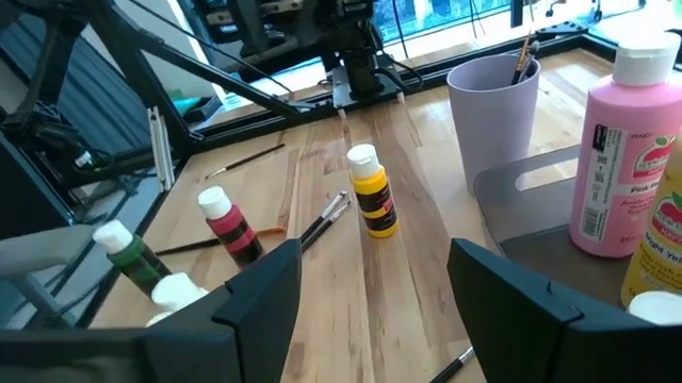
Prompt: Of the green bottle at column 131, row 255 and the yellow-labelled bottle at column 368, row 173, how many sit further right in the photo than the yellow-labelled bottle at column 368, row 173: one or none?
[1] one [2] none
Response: [2]

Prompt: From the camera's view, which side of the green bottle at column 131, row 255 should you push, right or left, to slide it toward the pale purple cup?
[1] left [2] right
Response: [1]

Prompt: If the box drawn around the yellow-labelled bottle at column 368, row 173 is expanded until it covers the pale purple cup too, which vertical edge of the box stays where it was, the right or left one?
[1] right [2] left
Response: [2]

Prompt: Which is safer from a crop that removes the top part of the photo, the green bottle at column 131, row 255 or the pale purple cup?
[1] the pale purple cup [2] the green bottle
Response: [2]

